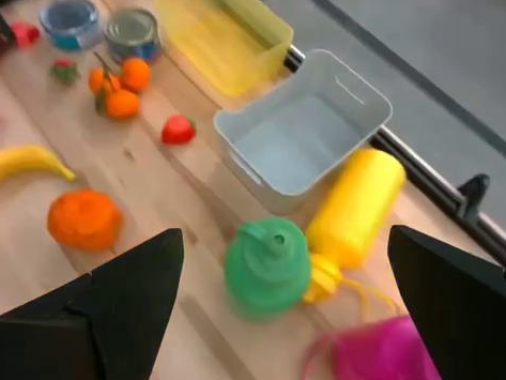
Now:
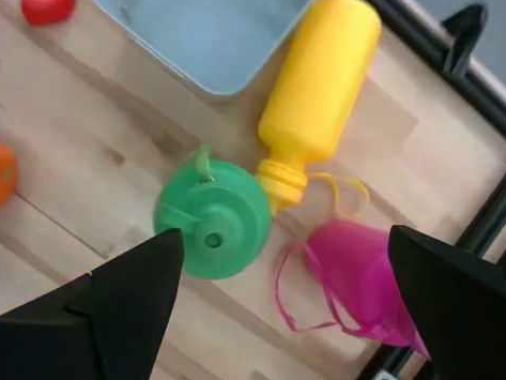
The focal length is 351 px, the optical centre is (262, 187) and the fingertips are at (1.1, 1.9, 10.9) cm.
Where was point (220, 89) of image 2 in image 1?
[286, 191]
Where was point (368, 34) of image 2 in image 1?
[394, 178]
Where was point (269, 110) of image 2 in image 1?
[317, 218]
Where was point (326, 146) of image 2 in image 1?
[360, 251]
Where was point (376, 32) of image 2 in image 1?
[400, 178]
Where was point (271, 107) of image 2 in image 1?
[319, 215]
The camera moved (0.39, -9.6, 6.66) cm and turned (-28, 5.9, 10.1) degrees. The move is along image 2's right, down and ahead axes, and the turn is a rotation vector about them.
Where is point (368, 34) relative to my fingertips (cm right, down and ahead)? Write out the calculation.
In image 1: (394, 178)
Lens distortion: small
Corrected for the turn = (394, 178) rotated by (28, -5.9, -10.1) degrees = (351, -31)
Disparity in y = -31 - 34 = -65 px
Pixels from centre = -31 - 187 = -218 px
Depth = (focal length * move down - pixels from centre * move ahead) / disparity = (351 * (-9.6) - (-218) * 6.66) / (-65) = (-3369.6 - (-1451.88)) / (-65) = -1917.72 / (-65) = 29.5 cm
Right of the camera ≈ 9.0 cm
Down from the camera ≈ -13.0 cm
Offset = (right, down, depth) - fingertips = (9.0, -13.0, 29.5) - (1.1, 1.9, 10.9) = (7.9, -14.9, 18.6) cm
Between the fingers? no
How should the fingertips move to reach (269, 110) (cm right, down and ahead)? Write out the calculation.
In image 1: (317, 218)
Lens distortion: small
Corrected for the turn = (317, 218) rotated by (28, -5.9, -10.1) degrees = (272, 32)
Disparity in y = 32 - 110 = -78 px
Pixels from centre = 32 - 187 = -155 px
Depth = (focal length * move down - pixels from centre * move ahead) / disparity = (351 * (-9.6) - (-155) * 6.66) / (-78) = (-3369.6 - (-1032.3)) / (-78) = -2337.3 / (-78) = 30.0 cm
Right of the camera = (x - centre x) * depth / focal length = (269 - 262) * 30.0 / 351 = 0.6 cm
Down from the camera = (y - centre y) * depth / focal length = (110 - 187) * 30.0 / 351 = -6.6 cm
Offset = (right, down, depth) - fingertips = (0.6, -6.6, 30.0) - (1.1, 1.9, 10.9) = (-0.5, -8.5, 19.1) cm
Between the fingers? no
